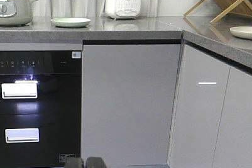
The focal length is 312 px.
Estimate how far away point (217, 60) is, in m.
1.145
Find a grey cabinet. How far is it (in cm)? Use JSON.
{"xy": [130, 107], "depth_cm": 156.8}
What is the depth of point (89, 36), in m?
1.413
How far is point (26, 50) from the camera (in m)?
1.424
